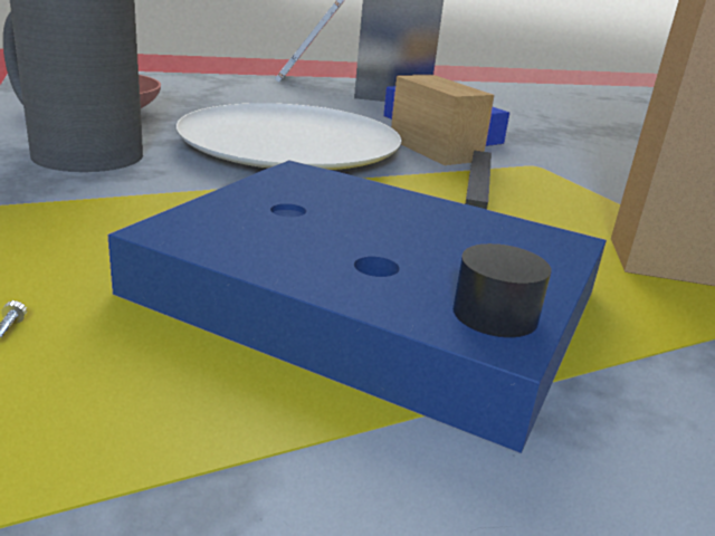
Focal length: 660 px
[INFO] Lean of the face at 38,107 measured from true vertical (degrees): 0
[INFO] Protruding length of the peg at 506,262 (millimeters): 24
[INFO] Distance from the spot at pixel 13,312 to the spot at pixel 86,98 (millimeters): 213
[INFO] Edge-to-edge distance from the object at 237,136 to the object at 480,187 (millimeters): 60
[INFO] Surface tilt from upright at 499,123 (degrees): 0
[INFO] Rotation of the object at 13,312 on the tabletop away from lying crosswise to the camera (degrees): 86
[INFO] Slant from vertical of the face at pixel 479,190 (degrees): 90
